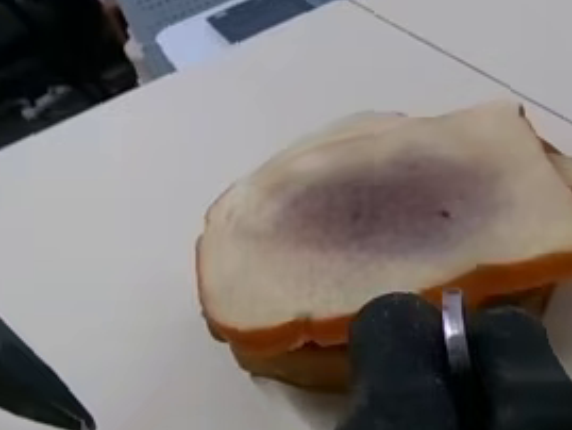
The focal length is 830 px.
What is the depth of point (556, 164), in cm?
31.9
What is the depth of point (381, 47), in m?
0.576
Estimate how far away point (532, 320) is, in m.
0.095
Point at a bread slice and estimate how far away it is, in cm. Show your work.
Pixel: (385, 203)
Endpoints: (199, 271), (558, 172)
Span in the image = √((558 - 199)² + (271 - 172)²) = 372 px
Actual span ≈ 13.6 cm
Depth = focal length · actual span / span in the image = 830 · 13.6 / 372 = 30.3 cm
